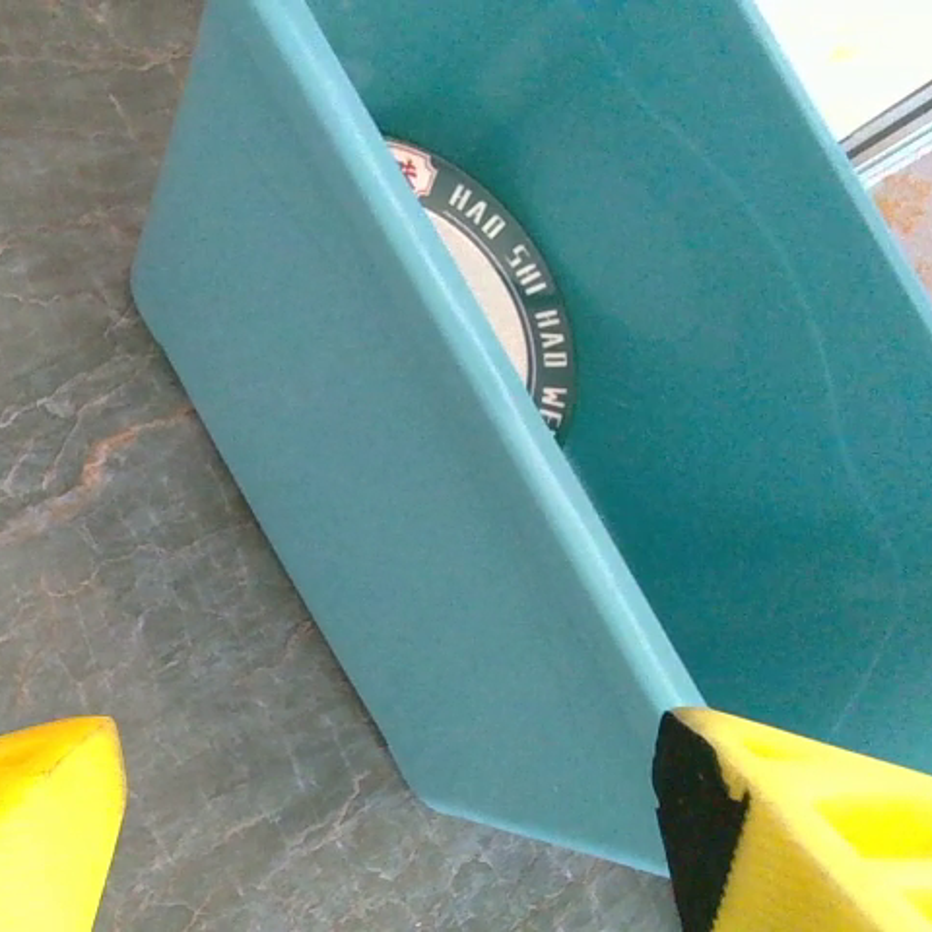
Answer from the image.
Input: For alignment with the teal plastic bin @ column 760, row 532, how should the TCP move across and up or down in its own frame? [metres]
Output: 0.177 metres right and 0.113 metres down
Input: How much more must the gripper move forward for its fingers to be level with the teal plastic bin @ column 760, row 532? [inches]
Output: 9.6 inches
